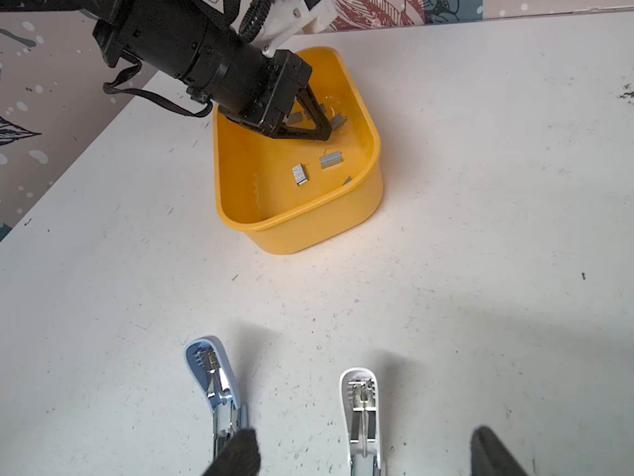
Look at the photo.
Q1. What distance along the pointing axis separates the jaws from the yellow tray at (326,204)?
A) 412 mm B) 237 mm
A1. B

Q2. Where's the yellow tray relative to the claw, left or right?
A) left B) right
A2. A

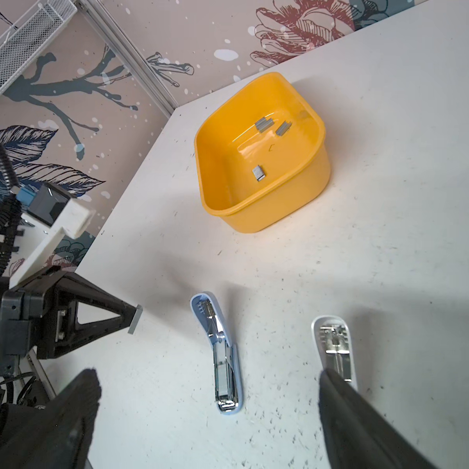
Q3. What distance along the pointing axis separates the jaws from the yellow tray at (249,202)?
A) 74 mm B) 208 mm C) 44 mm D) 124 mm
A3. B

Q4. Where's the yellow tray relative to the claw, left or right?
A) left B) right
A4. B

